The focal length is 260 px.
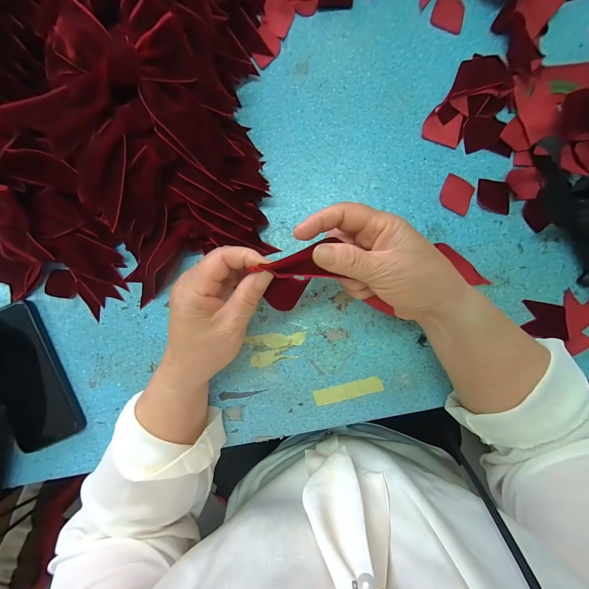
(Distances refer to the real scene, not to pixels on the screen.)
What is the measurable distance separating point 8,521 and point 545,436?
2.713 feet

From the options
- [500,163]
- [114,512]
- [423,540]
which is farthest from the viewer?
[500,163]

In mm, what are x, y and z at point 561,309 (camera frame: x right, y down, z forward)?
(288, 16, 278)

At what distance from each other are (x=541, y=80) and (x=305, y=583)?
19.73 inches

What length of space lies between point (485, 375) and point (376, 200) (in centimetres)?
19.9

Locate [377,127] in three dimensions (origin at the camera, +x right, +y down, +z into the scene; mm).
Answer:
(91, -184, 284)

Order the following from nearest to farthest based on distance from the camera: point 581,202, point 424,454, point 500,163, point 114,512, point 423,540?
point 423,540 → point 114,512 → point 581,202 → point 500,163 → point 424,454

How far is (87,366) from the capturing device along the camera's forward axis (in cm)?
29.8

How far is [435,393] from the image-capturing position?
290 millimetres

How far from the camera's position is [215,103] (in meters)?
0.223

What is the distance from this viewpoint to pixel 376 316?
29.0 cm

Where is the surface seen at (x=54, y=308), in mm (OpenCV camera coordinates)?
(-278, 16, 299)

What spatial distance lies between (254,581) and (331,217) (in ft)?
0.879

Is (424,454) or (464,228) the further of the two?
(424,454)

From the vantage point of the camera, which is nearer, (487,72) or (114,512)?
(114,512)

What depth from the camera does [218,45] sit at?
0.796 ft

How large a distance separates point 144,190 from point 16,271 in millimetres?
190

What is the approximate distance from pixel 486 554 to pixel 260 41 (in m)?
0.495

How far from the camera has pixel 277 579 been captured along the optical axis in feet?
0.600

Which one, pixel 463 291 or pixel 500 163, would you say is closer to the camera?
pixel 463 291

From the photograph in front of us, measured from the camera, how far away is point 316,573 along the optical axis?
187 millimetres

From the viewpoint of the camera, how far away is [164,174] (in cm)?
23.1

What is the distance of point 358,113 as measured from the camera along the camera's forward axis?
28.5 cm
